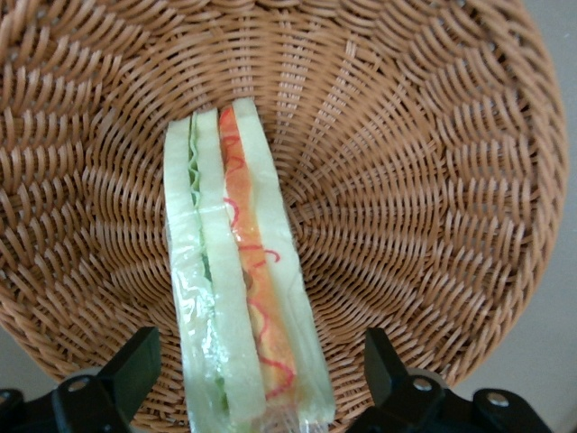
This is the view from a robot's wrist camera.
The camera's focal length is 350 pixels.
horizontal and vertical fingertip correction for the sandwich at column 239, row 288 ... Left by 7 millimeters, up by 33 millimeters.
tool tip to the wrap at column 258, row 365 ... 46 millimeters.
